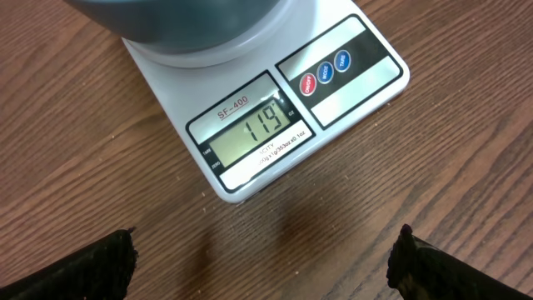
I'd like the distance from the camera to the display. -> 17.7 cm
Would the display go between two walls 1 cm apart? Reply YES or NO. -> NO
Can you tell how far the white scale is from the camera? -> 18.0 cm
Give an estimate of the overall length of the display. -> 5.1 cm
